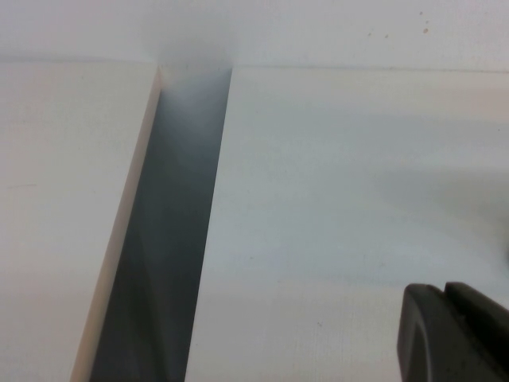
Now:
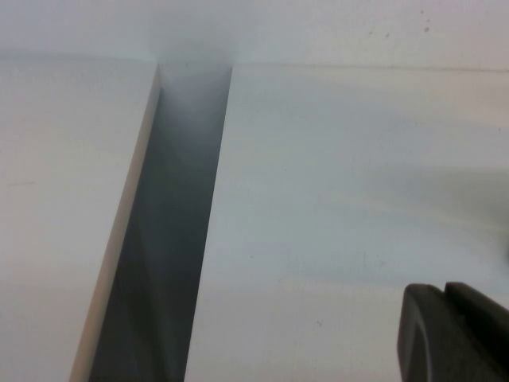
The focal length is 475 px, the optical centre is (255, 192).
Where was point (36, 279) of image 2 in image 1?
[37, 282]
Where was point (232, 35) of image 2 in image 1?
[231, 37]
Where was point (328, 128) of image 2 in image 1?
[327, 130]
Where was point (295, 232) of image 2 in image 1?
[295, 234]
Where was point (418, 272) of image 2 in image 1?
[418, 273]
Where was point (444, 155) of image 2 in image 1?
[443, 156]
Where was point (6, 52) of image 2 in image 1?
[6, 56]
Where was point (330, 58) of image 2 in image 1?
[329, 60]
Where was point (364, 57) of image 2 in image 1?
[363, 59]
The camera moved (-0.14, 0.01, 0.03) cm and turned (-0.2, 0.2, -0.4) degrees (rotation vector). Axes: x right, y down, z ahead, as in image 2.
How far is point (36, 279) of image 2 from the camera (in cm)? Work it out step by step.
Match in image 1: (37, 282)
Lens distortion: small
With the camera's turn undone = (37, 282) rotated by (0.2, -0.2, 0.4) degrees = (35, 279)
Parallax in x = 35 − 36 = -1 px, too small to triangulate
Estimated depth ≈ 31.9 cm
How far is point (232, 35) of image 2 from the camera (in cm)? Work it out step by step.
Match in image 1: (231, 37)
Lens distortion: small
With the camera's turn undone = (231, 37) rotated by (0.2, -0.2, 0.4) degrees = (230, 35)
Parallax in x = 230 − 232 = -2 px, too small to triangulate
Estimated depth ≈ 57.0 cm
